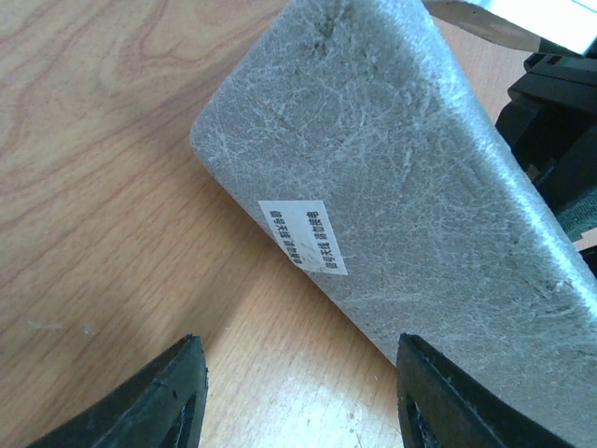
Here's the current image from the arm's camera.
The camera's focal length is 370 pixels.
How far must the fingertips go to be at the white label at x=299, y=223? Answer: 3.6 centimeters
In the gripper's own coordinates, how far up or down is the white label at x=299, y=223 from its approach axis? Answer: 2.9 centimeters up
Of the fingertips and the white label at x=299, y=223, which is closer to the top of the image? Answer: the white label at x=299, y=223
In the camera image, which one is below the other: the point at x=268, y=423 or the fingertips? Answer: the point at x=268, y=423
